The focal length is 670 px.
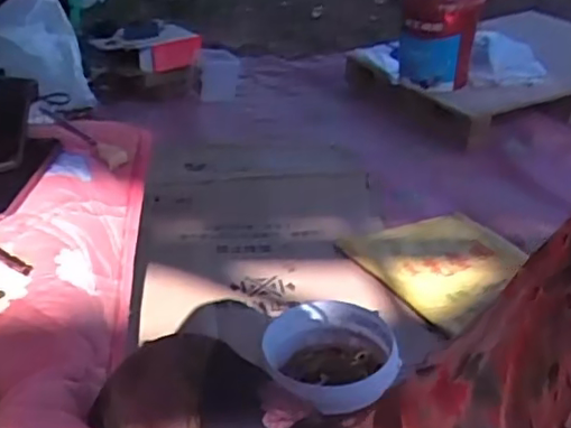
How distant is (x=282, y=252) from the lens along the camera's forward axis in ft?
5.640

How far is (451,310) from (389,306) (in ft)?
0.476

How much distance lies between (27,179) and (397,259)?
1059mm

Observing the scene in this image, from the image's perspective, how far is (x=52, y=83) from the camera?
2632 mm

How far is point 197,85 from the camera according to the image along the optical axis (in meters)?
2.738

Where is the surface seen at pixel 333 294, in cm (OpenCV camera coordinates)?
(11.1, 18.5, 154.6)

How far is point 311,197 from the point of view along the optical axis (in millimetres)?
1916

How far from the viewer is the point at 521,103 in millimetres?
2634

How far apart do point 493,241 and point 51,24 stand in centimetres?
183.5

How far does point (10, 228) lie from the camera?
704mm

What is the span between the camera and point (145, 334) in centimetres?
134.3

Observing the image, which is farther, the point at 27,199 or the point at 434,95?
the point at 434,95

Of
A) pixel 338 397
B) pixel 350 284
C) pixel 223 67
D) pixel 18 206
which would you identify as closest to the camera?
pixel 18 206

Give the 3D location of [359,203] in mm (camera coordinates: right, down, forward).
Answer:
(214, -31, 1949)

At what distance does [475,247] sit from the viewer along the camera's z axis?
1.766 meters

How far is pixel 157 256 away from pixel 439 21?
1.490 metres

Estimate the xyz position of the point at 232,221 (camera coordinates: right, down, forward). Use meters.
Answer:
(-0.143, 0.020, 1.807)

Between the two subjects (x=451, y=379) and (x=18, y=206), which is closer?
(x=451, y=379)

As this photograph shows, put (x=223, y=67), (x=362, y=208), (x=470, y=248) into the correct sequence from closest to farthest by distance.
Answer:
(x=470, y=248)
(x=362, y=208)
(x=223, y=67)

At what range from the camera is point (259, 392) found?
1.578ft

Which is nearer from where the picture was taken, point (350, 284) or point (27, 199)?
point (27, 199)

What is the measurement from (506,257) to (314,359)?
2.574 ft

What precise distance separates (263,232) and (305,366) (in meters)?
0.661
